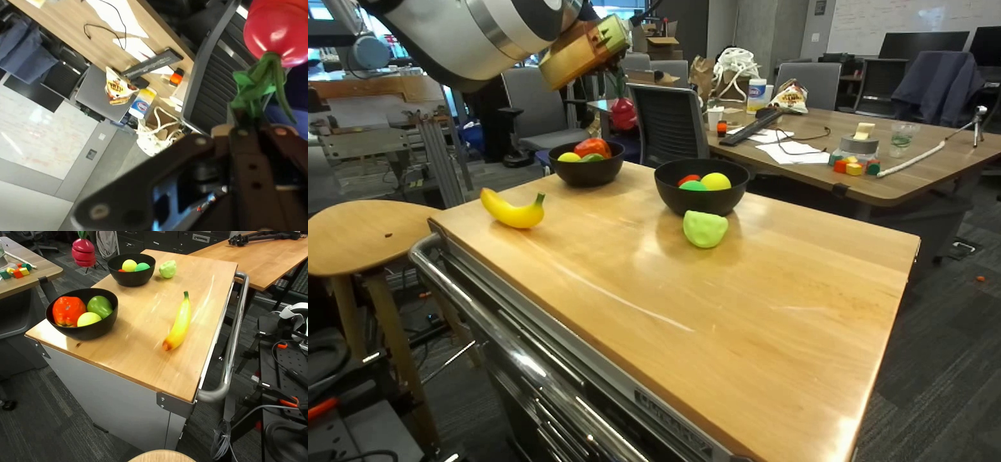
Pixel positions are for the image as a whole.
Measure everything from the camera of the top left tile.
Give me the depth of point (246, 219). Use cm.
About 7.0cm from the camera.

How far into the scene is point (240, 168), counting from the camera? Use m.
0.089m.

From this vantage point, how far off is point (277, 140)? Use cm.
About 10.7cm.

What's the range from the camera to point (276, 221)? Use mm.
Looks like 68mm.

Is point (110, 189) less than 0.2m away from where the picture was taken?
yep

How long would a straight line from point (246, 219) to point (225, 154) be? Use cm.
It's about 4.4cm.

